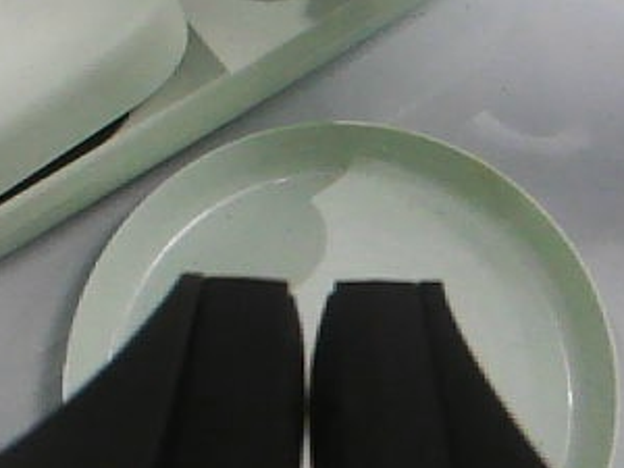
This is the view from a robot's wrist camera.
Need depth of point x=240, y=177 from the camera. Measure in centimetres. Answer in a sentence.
Point x=240, y=177 has a depth from the camera of 38.9 cm.
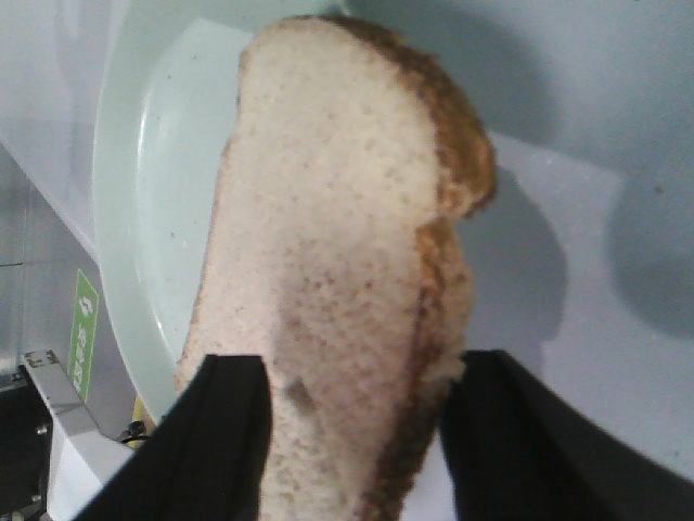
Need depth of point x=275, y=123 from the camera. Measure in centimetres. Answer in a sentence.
Point x=275, y=123 has a depth from the camera of 13.4 cm.
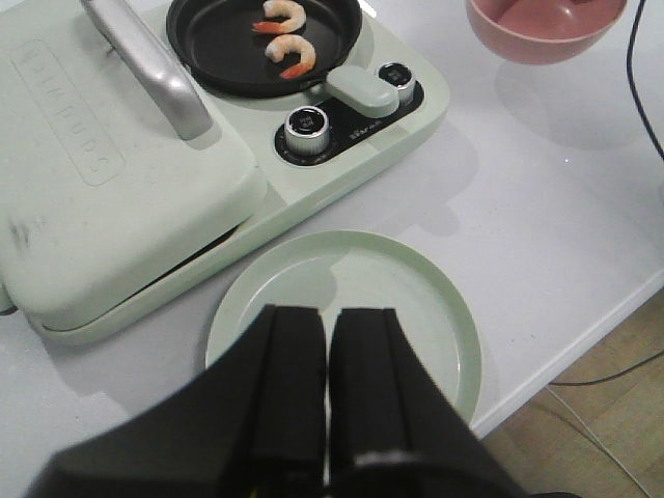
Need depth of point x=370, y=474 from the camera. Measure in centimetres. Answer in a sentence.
Point x=370, y=474 has a depth from the camera of 6.3 cm.
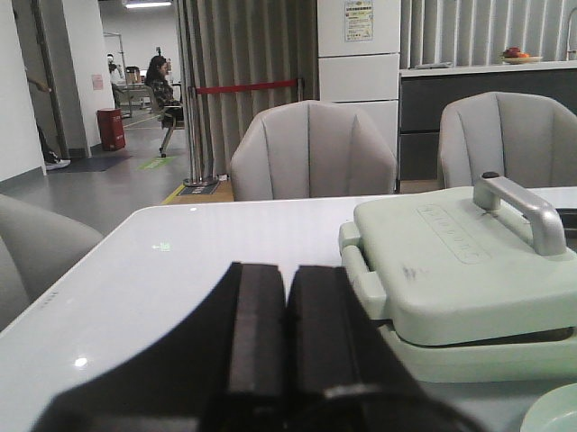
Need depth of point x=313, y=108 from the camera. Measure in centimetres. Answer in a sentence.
Point x=313, y=108 has a depth from the camera of 140.3 cm.
